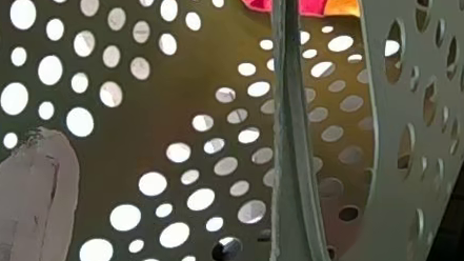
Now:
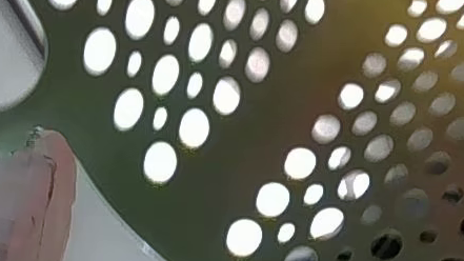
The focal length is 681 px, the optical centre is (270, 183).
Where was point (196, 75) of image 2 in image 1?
[46, 102]
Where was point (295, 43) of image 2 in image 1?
[147, 77]
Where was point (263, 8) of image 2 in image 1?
[113, 45]
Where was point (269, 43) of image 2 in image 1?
[122, 76]
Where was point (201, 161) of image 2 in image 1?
hidden
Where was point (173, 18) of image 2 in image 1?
[19, 47]
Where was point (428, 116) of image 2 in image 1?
[270, 137]
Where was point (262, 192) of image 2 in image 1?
[115, 212]
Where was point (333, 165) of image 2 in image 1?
[182, 184]
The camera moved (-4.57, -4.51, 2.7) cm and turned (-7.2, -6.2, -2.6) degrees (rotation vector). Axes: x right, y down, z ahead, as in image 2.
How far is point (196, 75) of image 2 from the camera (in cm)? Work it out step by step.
Match in image 1: (46, 102)
Lens distortion: small
Corrected for the turn = (46, 102) rotated by (7.2, 6.2, 2.6) degrees = (127, 9)
Disparity in x = 127 - 196 = -69 px
Pixels from centre = 127 - 270 = -143 px
Depth = (focal length * move right - pixels from centre * move ahead) / disparity = (681 * (-4.57) - (-143) * 2.7) / (-69) = (-3112.17 - (-386.1)) / (-69) = -2726.07 / (-69) = 39.5 cm
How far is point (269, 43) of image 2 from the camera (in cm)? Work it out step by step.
Match in image 1: (122, 76)
Lens distortion: small
Corrected for the turn = (122, 76) rotated by (7.2, 6.2, 2.6) degrees = (202, -16)
Disparity in x = 202 - 269 = -67 px
Pixels from centre = 202 - 270 = -68 px
Depth = (focal length * move right - pixels from centre * move ahead) / disparity = (681 * (-4.57) - (-68) * 2.7) / (-67) = (-3112.17 - (-183.6)) / (-67) = -2928.57 / (-67) = 43.7 cm
